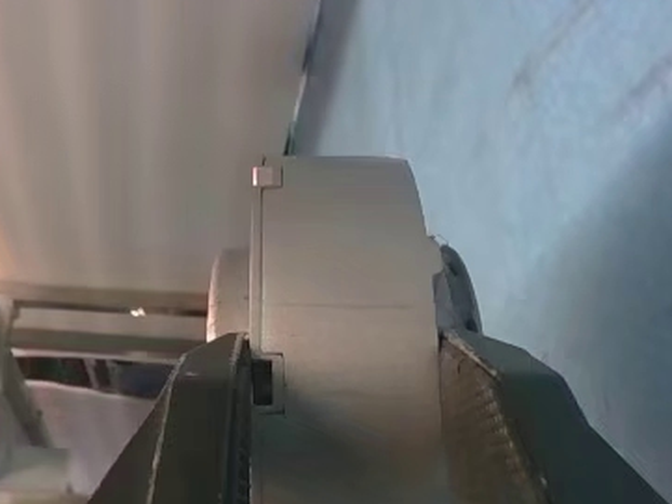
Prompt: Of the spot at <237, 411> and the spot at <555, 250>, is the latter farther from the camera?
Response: Yes.

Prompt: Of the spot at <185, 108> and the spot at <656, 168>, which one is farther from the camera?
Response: The spot at <185, 108>.

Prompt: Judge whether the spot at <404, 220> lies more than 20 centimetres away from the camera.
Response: No.

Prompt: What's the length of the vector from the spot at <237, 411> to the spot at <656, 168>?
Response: 12.5 centimetres.

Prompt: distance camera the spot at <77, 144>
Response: 82.4 centimetres.

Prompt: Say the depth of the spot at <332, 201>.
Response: 11.3 centimetres.

